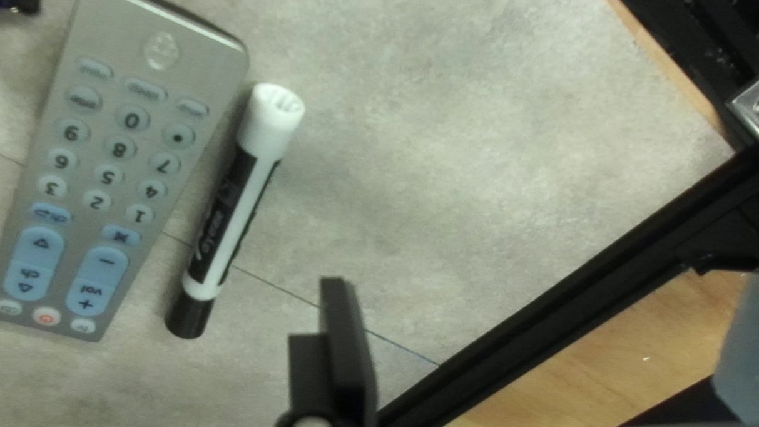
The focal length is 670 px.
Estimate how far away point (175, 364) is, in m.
0.333
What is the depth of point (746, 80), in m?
0.233
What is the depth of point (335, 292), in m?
0.136
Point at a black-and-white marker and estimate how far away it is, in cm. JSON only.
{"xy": [234, 211], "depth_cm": 24.3}
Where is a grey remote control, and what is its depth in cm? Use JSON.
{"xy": [116, 159], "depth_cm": 21.3}
